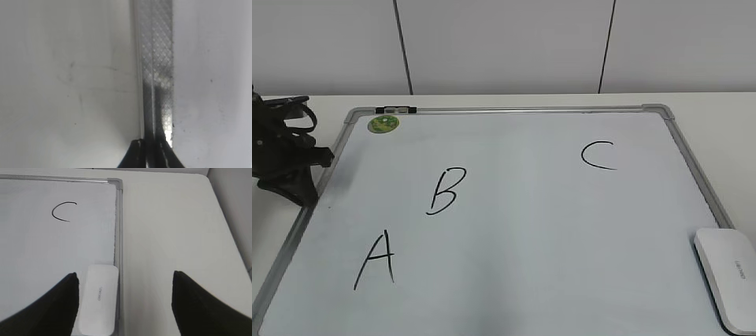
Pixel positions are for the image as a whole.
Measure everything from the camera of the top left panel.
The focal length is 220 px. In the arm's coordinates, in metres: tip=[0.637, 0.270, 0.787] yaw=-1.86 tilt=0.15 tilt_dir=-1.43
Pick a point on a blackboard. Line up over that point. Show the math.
Blackboard: at (213, 88)
Spot straight below the gripper: (145, 157)
Gap right in the picture ≈ 0.035 m
Gap up in the picture ≈ 0.041 m
Picture right, in the arm's axes = (cos(yaw), sin(yaw)) = (cos(-1.86), sin(-1.86)) = (-0.285, -0.958)
Picture up, in the arm's axes = (-sin(yaw), cos(yaw)) = (0.958, -0.285)
Move = gap right · picture right + gap up · picture up = 0.035 · (-0.285, -0.958) + 0.041 · (0.958, -0.285) = (0.029, -0.045) m
New position = tip + move = (0.637, 0.270) + (0.029, -0.045) = (0.666, 0.225) m
Distance to move = √(0.029² + (-0.045)²) = 0.054 m
Lined up before moving (within 0.02 m)? 0.054 ≥ 0.02, so no
